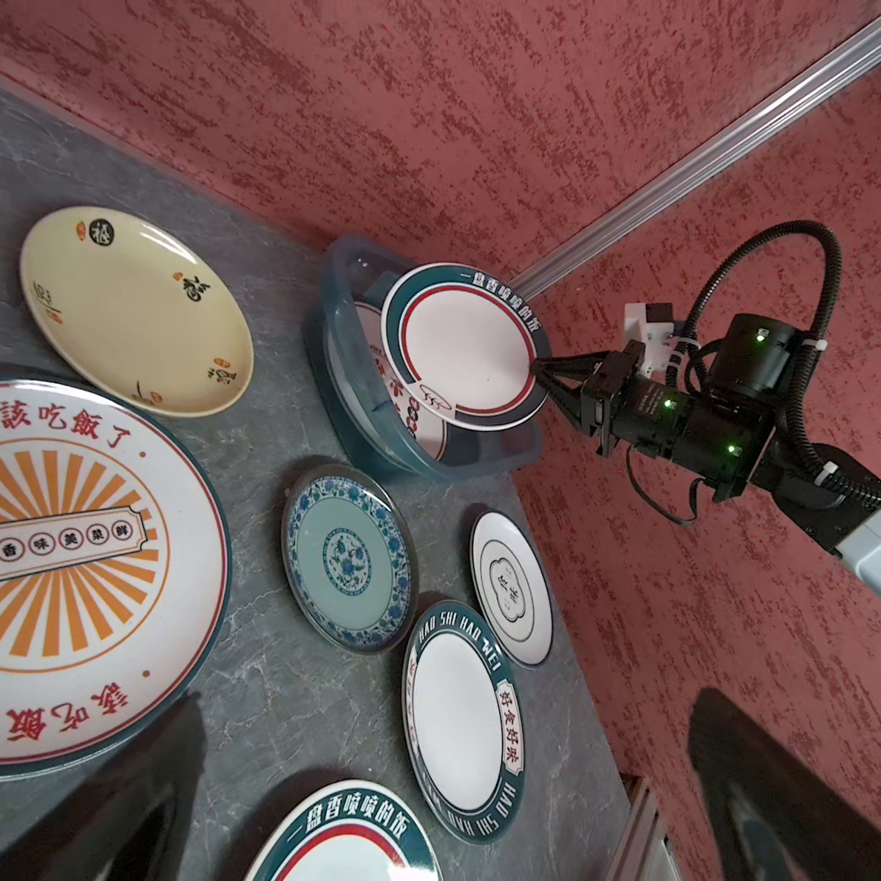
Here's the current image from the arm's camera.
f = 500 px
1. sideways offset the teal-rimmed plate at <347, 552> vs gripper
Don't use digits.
Left three inches
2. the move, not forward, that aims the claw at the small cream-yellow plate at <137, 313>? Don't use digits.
Left nine inches; up zero inches
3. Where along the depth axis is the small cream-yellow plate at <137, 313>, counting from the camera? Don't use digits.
Fourteen inches
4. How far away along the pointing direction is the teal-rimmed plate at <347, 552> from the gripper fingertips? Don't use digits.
Eleven inches
